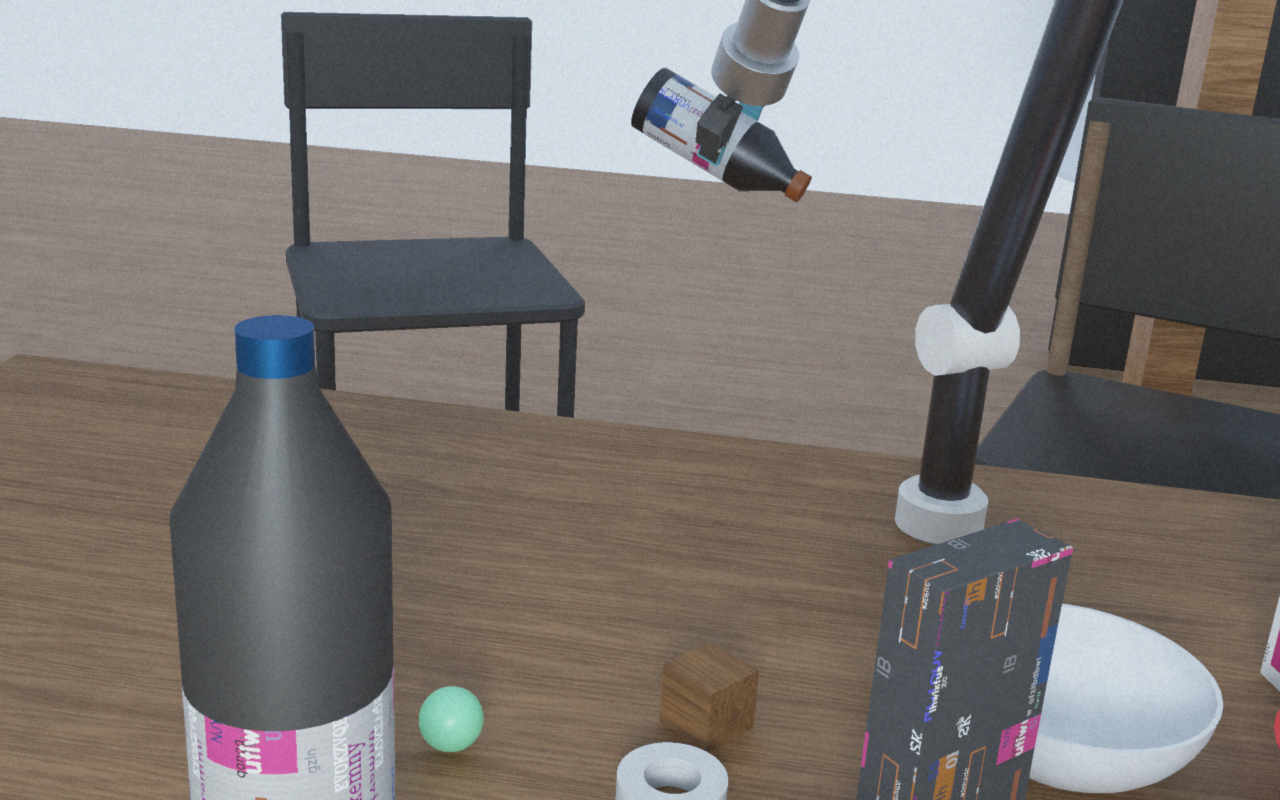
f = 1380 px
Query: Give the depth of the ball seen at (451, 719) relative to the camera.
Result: about 0.780m
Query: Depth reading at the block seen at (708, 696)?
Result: about 0.800m
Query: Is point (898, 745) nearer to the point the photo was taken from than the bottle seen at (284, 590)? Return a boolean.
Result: false
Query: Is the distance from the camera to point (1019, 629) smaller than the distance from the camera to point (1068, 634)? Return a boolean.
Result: true
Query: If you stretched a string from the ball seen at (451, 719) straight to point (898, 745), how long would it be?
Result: about 0.254m
